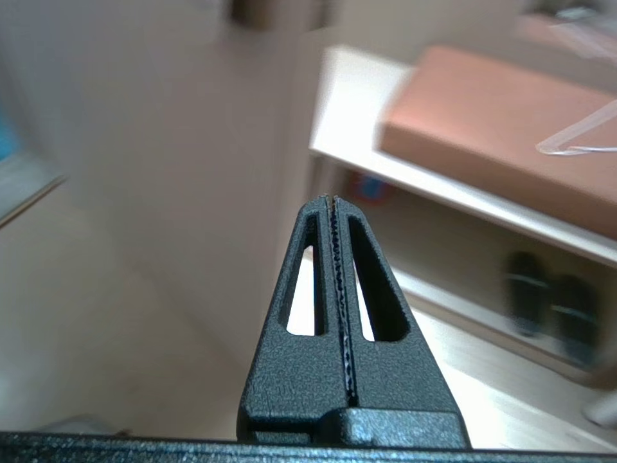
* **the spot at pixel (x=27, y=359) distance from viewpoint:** 972 mm.
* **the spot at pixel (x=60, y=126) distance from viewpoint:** 979 mm.
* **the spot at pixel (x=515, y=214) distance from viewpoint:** 879 mm.
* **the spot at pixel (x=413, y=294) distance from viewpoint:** 1158 mm.
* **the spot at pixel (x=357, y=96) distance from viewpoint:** 1100 mm.
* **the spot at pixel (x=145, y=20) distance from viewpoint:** 479 mm.
